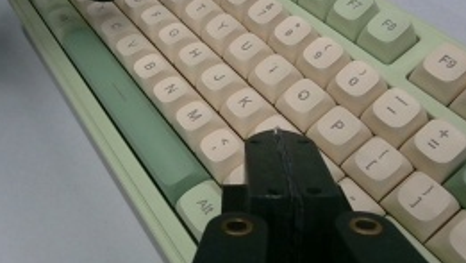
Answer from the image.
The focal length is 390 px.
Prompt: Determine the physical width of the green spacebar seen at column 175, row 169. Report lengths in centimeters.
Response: 1.7 cm

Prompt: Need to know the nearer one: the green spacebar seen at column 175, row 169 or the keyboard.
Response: The green spacebar

